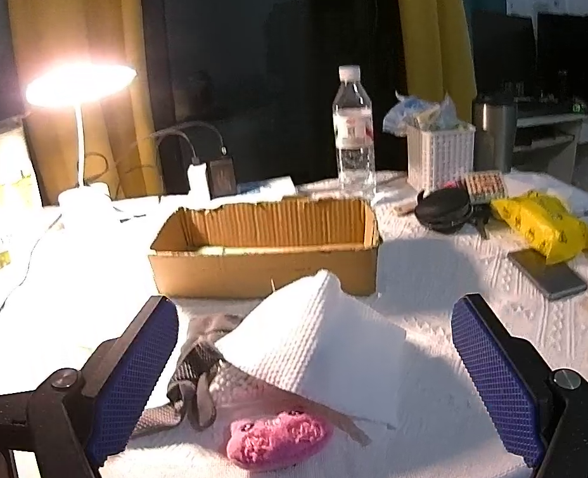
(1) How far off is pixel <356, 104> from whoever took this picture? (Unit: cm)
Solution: approx. 56.0 cm
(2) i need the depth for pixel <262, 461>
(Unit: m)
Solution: approx. 0.237 m
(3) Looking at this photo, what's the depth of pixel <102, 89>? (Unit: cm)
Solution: approx. 46.0 cm
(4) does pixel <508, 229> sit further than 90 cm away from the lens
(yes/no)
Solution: no
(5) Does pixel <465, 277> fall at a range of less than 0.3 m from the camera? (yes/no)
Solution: no
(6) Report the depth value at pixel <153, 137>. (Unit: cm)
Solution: approx. 79.4 cm
